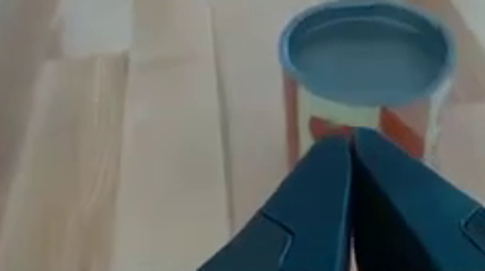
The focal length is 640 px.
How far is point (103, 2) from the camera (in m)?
0.371
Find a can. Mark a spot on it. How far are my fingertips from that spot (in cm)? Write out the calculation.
Where the fingertips would meet: at (344, 158), depth ~ 11.0 cm
Can: at (365, 46), depth ~ 24.6 cm
Ahead = object depth - fingertip depth = 24.6 - 11.0 = 13.6 cm
Right of the fingertips ~ 2.1 cm
Down from the fingertips ~ -1.9 cm
Distance = sqrt(ahead**2 + right**2 + down**2) = sqrt(13.6**2 + 2.1**2 + (-1.9)**2) = 13.9 cm
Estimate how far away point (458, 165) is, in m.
0.261
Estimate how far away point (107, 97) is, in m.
0.304
